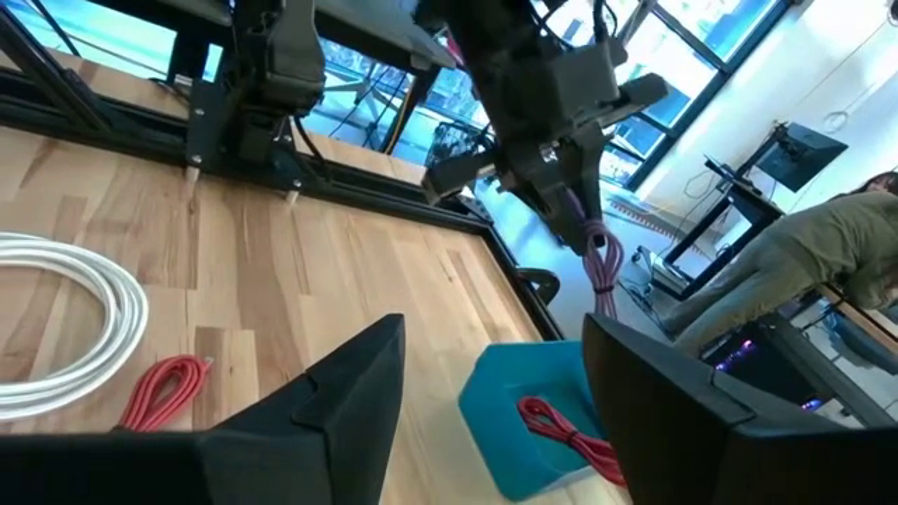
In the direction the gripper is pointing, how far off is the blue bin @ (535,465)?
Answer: 0.175 m
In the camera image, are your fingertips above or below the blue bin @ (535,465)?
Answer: above
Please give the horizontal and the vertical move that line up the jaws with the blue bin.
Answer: right 0.049 m and down 0.221 m
